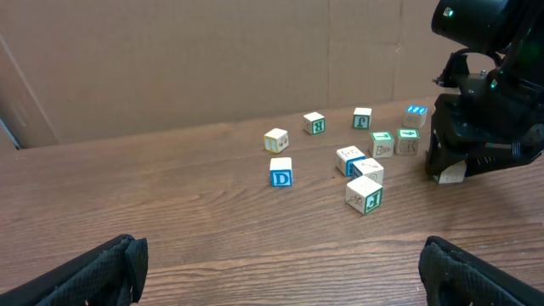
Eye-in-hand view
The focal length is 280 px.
**Question:** If someone meant to list the blue-faced cube located at [280, 164] and the letter cube located at [363, 189] from right to left but mistakenly went left to right, which would they name first, the letter cube located at [363, 189] or the blue-faced cube located at [280, 164]?
**Answer:** the blue-faced cube

**Question:** If the rule is 'grab the animal-picture cube located at [314, 119] unless it is farther from the camera than the letter cube located at [363, 189]', should the animal-picture cube located at [314, 119] be grabbed?
**Answer:** no

**Question:** If the blue-faced cube located at [280, 164] were pushed toward the right edge of the photo, would it get horizontally farther from the letter cube located at [363, 189]?
**Answer:** no

**Question:** Flicking between left and right images of a stereo camera here, which would appear to jump less: the letter cube located at [363, 189] or the animal-picture cube located at [314, 119]?
**Answer:** the animal-picture cube

